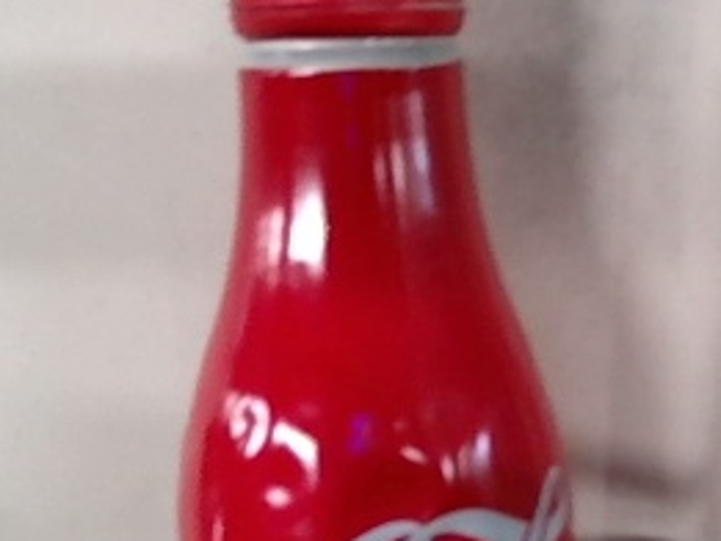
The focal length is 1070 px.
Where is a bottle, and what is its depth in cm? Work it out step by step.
Location: (374, 487)
Endpoints: (200, 389), (540, 389)
Apparent size = 540 − 200 = 340 px
Real size ≈ 4.5 cm
Distance = focal length × real size ÷ apparent size = 1070 × 4.5 ÷ 340 = 14.2 cm
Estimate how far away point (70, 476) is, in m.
0.200
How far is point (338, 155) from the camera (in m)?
0.130
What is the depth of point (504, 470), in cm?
13.4
